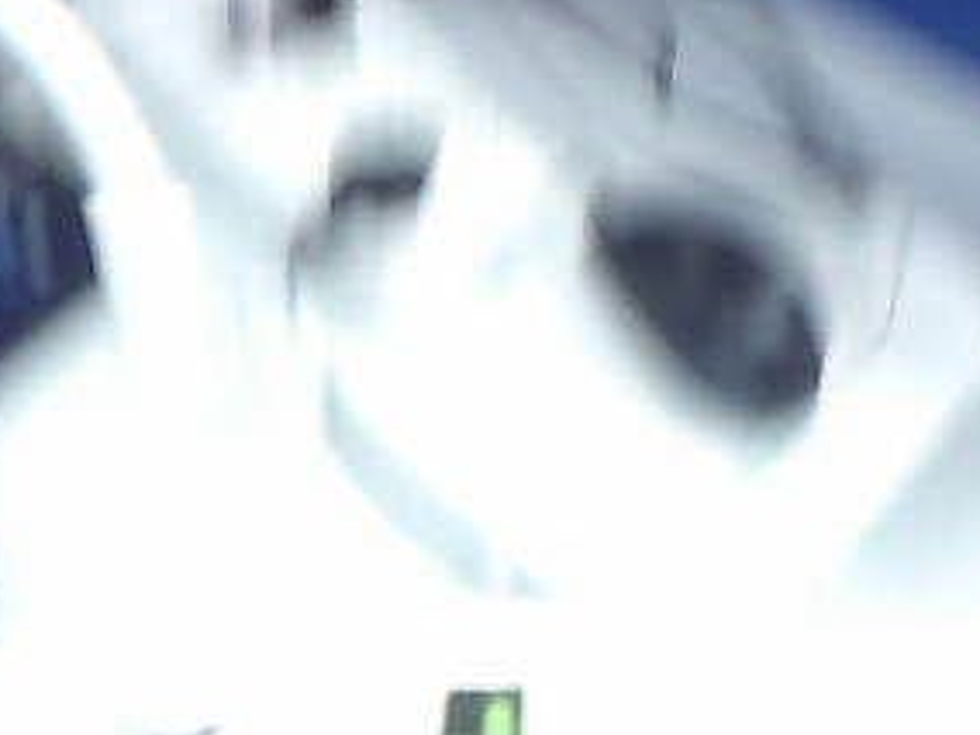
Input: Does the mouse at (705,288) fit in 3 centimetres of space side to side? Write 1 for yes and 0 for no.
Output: 0
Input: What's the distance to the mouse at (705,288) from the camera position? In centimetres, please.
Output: 53.8
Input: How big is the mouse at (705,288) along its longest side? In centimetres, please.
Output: 9.8
